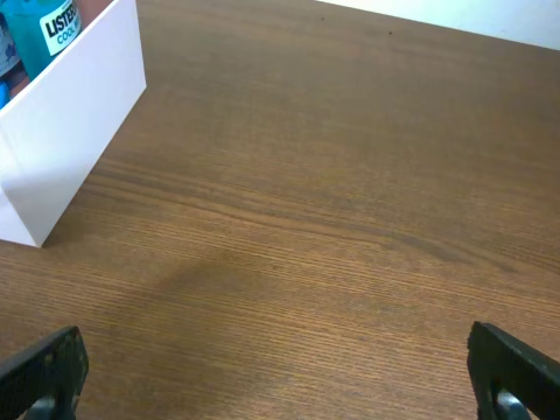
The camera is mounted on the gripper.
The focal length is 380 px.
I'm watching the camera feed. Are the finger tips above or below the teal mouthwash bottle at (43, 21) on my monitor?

Below

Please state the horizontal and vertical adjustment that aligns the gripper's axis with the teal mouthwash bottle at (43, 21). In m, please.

Left: 0.140 m, then up: 0.080 m

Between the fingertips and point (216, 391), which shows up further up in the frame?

The fingertips

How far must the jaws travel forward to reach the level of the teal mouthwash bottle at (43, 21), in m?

0.187 m

